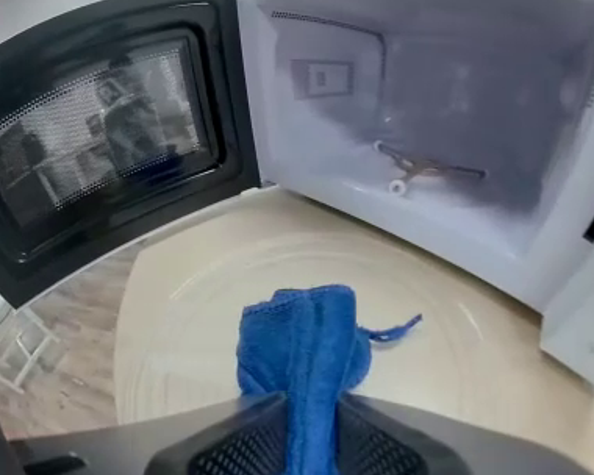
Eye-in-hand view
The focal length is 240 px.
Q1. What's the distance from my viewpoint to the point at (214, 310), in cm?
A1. Roughly 17.9 centimeters from the viewpoint.

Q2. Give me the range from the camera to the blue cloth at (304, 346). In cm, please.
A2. About 10.5 centimeters from the camera.

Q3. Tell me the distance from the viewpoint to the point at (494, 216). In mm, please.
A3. Around 185 millimeters.

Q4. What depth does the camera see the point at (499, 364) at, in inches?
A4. It's roughly 4.6 inches from the lens.

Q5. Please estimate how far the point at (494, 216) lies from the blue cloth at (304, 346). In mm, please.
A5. approx 215 millimeters

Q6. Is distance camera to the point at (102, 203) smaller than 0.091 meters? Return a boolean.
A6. False

